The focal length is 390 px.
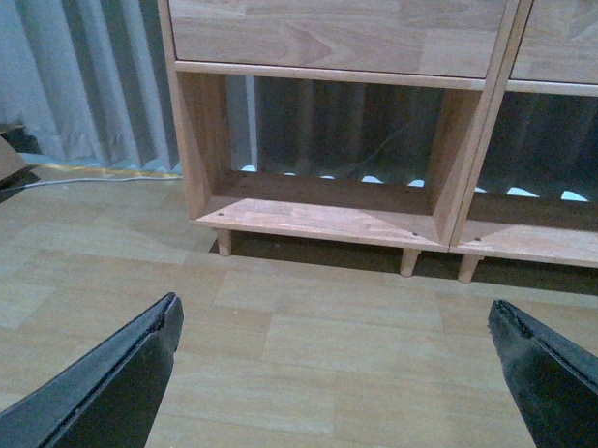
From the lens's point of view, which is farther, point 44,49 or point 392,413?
point 44,49

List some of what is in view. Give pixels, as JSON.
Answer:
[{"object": "cable", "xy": [84, 180]}]

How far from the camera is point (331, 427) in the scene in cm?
61.1

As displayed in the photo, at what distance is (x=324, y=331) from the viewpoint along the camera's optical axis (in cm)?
78.1

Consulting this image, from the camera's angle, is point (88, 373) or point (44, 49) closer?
point (88, 373)

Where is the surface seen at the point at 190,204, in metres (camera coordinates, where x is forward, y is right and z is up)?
(0.888, -0.250, 0.044)

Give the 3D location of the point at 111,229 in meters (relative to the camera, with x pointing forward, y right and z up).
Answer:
(1.078, -0.524, -0.016)

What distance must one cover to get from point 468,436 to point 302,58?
0.685m

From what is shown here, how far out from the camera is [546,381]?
0.081 meters

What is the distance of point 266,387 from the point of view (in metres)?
0.670

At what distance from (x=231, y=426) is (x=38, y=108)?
4.295 ft

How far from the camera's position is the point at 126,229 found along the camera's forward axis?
107.8 cm

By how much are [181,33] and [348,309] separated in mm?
633

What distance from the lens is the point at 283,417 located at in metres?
0.623

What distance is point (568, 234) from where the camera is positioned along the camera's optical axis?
2.925 feet

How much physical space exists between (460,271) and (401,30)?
1.825 ft

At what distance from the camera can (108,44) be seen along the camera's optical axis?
109.4 centimetres

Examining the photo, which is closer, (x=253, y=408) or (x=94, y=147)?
(x=253, y=408)
